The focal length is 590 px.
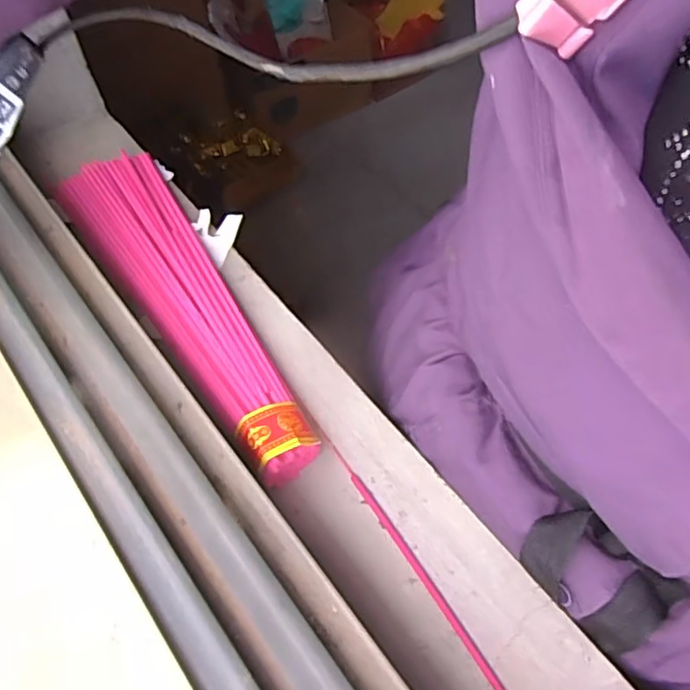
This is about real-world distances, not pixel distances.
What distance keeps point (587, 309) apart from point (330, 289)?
5.039ft

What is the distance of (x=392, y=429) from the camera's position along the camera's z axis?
14.56 inches

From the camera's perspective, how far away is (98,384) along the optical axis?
35.8 centimetres

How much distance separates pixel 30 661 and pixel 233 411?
0.166m

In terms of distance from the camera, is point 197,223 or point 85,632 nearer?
point 85,632

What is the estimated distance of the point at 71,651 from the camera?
1.016 feet

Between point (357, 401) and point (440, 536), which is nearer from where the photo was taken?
point (440, 536)

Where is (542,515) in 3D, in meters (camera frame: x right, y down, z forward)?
(0.098, 0.085, 0.295)

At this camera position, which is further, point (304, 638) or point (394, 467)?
point (394, 467)

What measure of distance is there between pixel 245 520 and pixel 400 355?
14.7cm

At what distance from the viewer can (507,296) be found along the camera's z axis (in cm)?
23.3

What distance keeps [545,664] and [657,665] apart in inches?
2.21

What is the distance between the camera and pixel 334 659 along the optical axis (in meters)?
0.267

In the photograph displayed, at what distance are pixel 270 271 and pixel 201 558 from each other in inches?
56.36

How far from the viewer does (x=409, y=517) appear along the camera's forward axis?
0.337 meters

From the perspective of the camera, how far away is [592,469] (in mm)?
229

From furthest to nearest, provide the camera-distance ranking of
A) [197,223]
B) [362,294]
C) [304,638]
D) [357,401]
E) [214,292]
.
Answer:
[362,294] > [197,223] > [214,292] > [357,401] > [304,638]

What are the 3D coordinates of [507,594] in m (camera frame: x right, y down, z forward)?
(0.086, 0.132, 0.315)

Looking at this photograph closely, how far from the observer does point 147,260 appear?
0.424m

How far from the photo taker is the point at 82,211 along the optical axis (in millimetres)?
449

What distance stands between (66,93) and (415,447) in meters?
0.433

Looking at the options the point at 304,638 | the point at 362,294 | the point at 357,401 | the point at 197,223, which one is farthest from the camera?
the point at 362,294

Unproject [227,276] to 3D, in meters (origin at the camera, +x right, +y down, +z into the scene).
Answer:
(-0.086, -0.050, 0.434)
